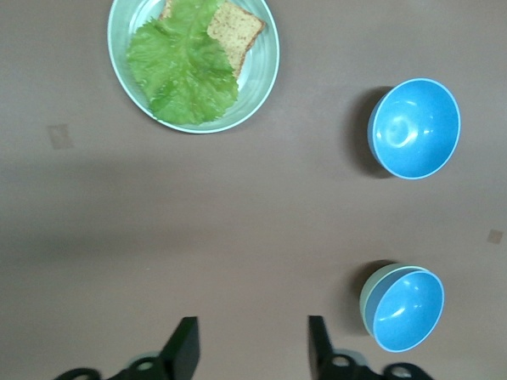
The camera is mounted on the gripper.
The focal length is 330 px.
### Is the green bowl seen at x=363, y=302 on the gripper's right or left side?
right

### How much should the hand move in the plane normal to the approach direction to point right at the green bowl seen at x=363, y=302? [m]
right 0.147 and down 0.113

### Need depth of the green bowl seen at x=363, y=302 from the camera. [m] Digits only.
0.506

